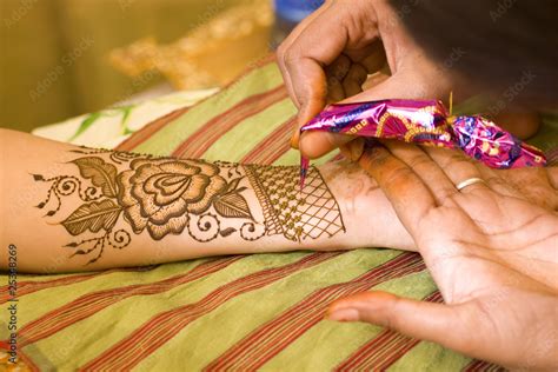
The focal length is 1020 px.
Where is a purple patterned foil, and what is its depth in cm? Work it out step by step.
Pixel: (425, 130)
Endpoints: (317, 115), (540, 151)
Size in the image = √((540 − 317)² + (151 − 115)²) = 226 px
Physical size ≈ 13.5 cm
Distance = focal length × physical size ÷ size in the image = 1020 × 13.5 ÷ 226 = 60.9 cm
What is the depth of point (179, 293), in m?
0.642
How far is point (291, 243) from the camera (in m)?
0.663
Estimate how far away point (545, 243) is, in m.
0.576
